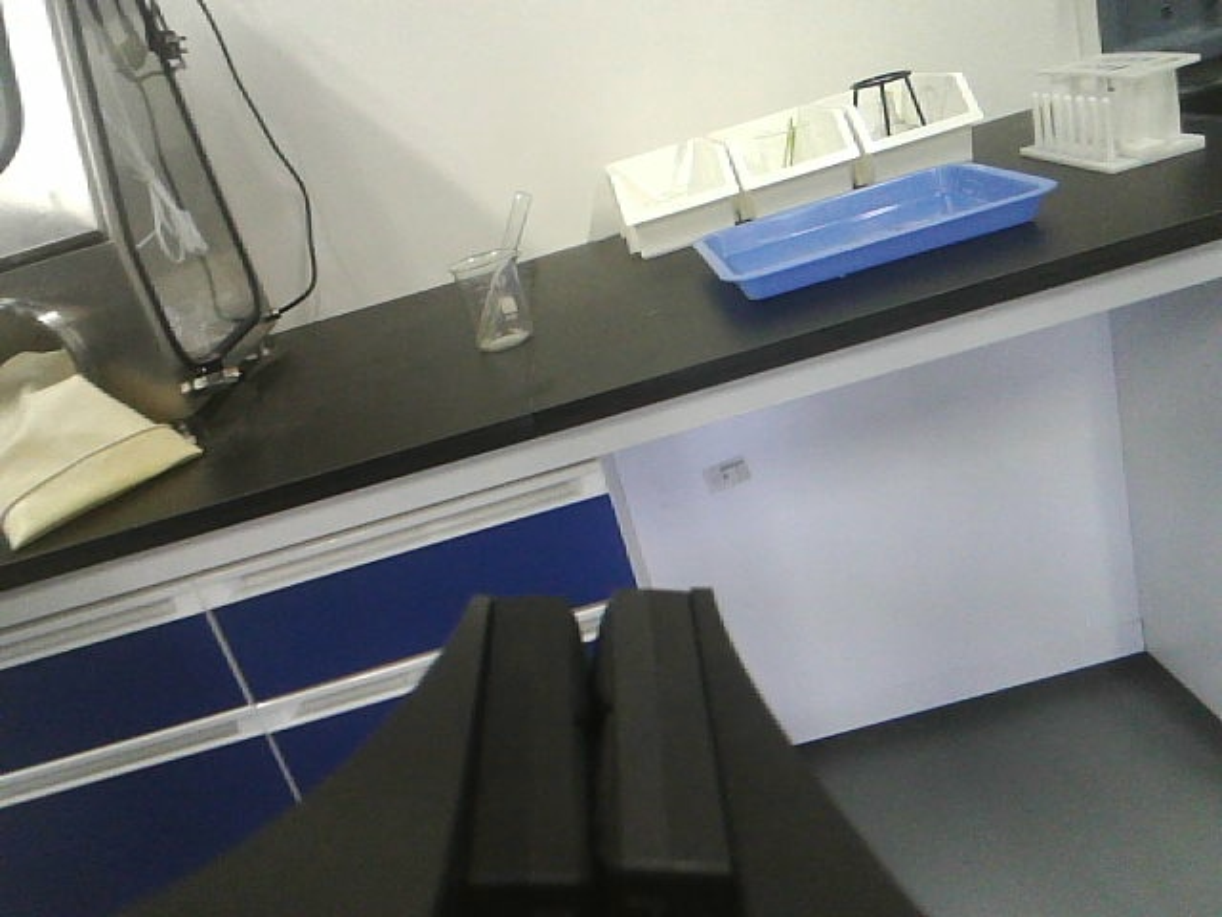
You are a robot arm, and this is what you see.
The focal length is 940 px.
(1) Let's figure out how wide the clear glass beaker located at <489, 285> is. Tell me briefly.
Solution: Maybe 63 mm.
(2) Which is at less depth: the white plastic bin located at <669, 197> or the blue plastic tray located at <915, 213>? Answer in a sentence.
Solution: That's the blue plastic tray.
